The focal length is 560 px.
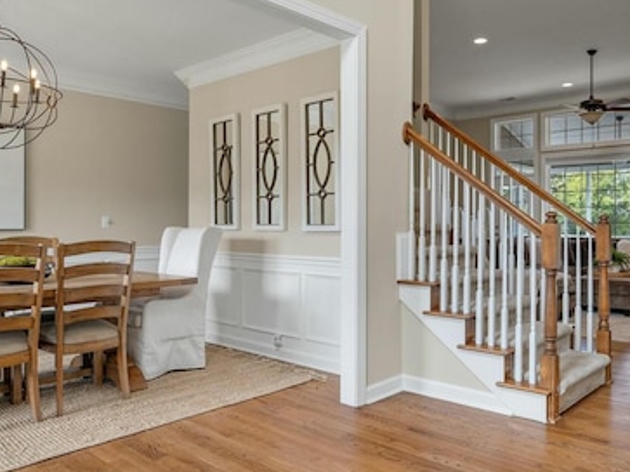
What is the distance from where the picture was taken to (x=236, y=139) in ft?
16.6

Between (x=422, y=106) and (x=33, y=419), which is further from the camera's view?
(x=422, y=106)

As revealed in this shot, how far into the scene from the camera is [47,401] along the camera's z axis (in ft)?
11.3

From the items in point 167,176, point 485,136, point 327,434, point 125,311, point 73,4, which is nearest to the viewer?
point 327,434

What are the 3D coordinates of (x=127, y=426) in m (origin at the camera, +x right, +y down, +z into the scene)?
(-0.98, 1.00, 3.00)

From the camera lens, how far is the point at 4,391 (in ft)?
10.9

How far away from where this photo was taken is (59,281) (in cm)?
314

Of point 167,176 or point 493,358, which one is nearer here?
point 493,358

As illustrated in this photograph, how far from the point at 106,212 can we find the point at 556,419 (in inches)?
205

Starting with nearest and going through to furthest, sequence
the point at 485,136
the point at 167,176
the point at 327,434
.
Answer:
the point at 327,434
the point at 167,176
the point at 485,136

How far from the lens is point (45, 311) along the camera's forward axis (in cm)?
384

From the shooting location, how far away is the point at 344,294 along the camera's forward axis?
10.7 feet

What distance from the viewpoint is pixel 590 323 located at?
3.59 m

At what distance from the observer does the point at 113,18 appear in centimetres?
444

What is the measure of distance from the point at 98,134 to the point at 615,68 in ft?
21.4

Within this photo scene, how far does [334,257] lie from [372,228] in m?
0.99

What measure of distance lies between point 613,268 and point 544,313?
4652 mm

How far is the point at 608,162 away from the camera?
8.52m

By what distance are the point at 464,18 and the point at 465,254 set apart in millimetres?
3202

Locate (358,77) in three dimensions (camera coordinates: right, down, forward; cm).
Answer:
(25, -91, 320)

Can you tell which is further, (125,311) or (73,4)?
(73,4)

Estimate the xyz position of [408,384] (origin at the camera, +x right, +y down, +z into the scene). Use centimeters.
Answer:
(59, 93, 350)

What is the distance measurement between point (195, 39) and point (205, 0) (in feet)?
2.77
